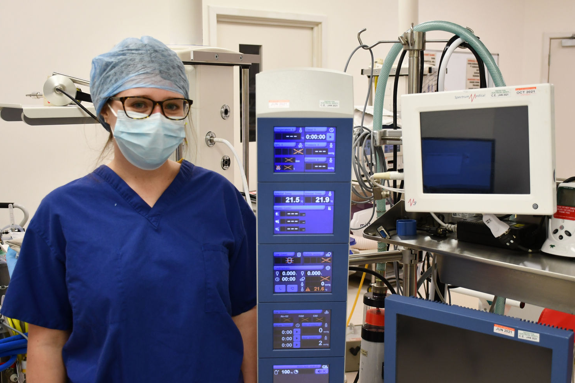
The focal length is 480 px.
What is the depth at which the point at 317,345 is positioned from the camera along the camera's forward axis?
3.68 feet

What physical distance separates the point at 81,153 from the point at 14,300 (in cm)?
273

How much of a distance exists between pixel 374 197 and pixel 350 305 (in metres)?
1.71

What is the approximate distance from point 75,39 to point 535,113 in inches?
124

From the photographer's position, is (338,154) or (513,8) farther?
(513,8)

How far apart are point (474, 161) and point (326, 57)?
123 inches

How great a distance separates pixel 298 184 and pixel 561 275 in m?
0.68

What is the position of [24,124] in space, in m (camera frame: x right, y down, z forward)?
(-1.82, -0.46, 3.30)

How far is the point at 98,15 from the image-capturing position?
135 inches

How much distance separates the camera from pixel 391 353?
1364mm

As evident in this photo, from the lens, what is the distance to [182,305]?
1027mm

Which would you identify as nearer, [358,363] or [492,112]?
[492,112]

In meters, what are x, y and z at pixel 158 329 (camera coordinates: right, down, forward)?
(-0.28, 0.29, 1.02)

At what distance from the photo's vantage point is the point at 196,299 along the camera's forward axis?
1033mm

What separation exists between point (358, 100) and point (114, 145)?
3569 millimetres

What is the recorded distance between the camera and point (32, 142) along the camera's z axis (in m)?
3.34

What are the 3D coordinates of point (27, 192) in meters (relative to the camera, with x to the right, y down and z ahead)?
(-1.85, 0.01, 3.38)

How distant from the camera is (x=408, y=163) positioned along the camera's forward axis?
1.44m

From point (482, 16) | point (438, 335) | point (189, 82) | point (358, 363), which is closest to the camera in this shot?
point (438, 335)

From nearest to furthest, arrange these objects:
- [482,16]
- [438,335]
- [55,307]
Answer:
[55,307], [438,335], [482,16]

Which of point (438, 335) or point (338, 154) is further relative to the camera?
point (438, 335)

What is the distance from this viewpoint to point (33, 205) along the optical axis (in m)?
3.43

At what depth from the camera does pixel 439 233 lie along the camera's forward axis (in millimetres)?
1528
